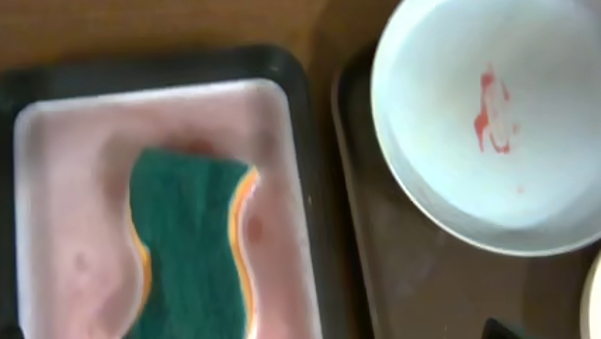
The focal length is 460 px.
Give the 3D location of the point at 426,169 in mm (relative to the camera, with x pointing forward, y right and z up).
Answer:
(297, 78, 0)

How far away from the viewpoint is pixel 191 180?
0.25 metres

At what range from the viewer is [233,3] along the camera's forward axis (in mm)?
319

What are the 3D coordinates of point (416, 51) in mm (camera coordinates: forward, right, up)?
(301, 73, 75)

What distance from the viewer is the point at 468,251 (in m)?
0.30

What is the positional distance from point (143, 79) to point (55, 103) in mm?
58

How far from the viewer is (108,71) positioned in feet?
0.92

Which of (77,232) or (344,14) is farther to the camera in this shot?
(344,14)

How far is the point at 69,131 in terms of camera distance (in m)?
0.28

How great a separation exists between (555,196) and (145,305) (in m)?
0.26

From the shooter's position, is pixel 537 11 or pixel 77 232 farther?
pixel 537 11

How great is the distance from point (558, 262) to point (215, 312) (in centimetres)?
21.9

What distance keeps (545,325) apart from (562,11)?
203 millimetres

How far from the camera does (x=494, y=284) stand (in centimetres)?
29.4

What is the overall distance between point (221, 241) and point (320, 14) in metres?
0.18

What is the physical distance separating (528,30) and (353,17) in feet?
0.38

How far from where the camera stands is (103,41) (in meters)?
0.30

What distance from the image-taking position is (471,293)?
0.954ft

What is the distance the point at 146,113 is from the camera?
285 millimetres

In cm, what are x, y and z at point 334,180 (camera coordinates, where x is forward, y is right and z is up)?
(29.0, 2.1, -0.7)
